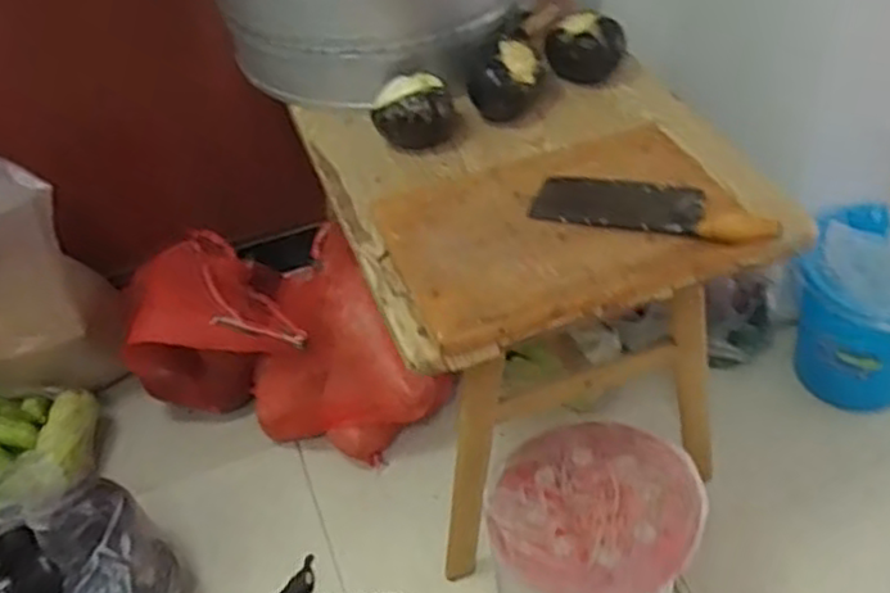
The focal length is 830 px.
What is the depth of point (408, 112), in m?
1.270
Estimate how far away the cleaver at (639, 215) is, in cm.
112.2
